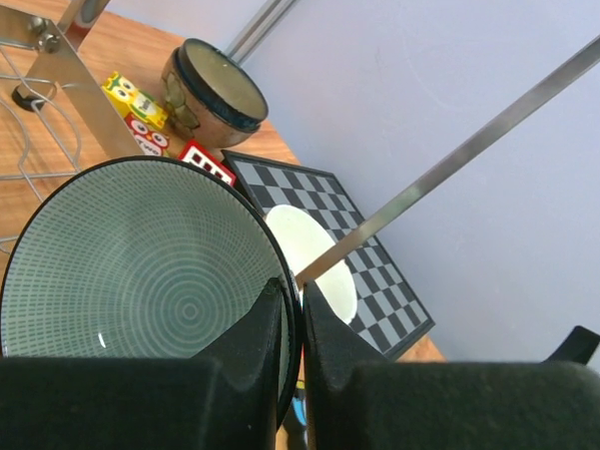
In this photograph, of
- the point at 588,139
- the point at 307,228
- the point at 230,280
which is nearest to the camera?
the point at 230,280

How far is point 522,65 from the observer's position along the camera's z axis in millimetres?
647

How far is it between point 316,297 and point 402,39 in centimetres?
69.0

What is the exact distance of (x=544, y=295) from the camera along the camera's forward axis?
67.7 cm

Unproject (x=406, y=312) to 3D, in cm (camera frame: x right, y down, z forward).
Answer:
(15.8, 13.0, 64.4)

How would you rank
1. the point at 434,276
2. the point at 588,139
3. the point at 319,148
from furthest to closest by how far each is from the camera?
the point at 319,148 > the point at 434,276 > the point at 588,139

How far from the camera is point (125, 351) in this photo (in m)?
0.179

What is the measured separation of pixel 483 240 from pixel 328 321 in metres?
0.665

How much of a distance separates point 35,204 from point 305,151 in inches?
21.69

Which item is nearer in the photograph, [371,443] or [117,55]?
[371,443]

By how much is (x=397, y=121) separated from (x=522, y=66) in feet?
0.649

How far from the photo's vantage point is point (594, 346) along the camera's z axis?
34.5 centimetres

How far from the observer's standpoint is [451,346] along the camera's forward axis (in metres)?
0.746

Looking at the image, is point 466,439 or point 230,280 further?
point 230,280

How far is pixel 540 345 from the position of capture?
27.13 inches

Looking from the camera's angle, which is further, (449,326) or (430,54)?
(449,326)

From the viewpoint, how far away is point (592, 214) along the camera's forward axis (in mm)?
636

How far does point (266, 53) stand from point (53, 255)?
72.7 cm

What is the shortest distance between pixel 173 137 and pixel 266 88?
369 millimetres

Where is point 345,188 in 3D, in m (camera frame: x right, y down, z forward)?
(0.081, -0.065, 0.785)

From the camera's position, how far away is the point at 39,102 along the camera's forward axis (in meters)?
0.366

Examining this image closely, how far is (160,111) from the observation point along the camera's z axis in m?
0.478

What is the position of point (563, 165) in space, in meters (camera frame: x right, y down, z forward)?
(0.390, -0.087, 0.643)
